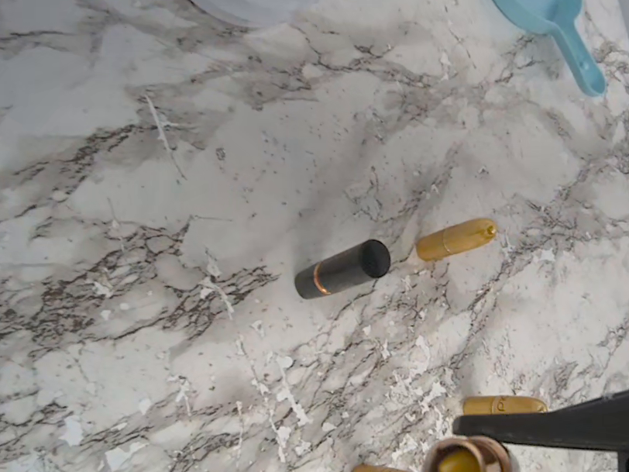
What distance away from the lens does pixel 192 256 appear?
0.316 metres

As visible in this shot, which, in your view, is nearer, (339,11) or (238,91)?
(238,91)

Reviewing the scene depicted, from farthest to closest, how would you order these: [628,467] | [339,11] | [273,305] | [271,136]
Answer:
[339,11] → [271,136] → [273,305] → [628,467]

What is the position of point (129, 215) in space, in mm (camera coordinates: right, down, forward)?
(-92, -8, 306)

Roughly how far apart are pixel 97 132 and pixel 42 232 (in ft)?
0.182

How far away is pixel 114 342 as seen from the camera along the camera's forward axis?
0.950ft

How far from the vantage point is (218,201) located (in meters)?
0.328

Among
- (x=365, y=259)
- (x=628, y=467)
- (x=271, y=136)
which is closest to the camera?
(x=628, y=467)

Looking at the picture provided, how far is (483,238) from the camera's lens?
335 mm

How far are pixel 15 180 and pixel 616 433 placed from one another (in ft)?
0.923

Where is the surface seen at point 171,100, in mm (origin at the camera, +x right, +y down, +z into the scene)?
(-75, -70, 329)

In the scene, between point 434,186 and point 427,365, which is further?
point 434,186

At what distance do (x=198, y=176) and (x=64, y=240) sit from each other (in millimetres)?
74

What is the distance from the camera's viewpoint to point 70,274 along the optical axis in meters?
0.289

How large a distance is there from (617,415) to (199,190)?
25.2 centimetres

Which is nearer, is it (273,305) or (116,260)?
(116,260)

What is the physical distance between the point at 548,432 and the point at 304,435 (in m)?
0.196

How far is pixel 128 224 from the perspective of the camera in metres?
0.305

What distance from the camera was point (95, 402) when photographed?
281 millimetres

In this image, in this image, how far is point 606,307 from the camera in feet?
1.595

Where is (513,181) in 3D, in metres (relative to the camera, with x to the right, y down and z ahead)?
(0.183, -0.047, 0.454)

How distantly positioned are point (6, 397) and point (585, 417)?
249mm

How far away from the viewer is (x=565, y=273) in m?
0.465
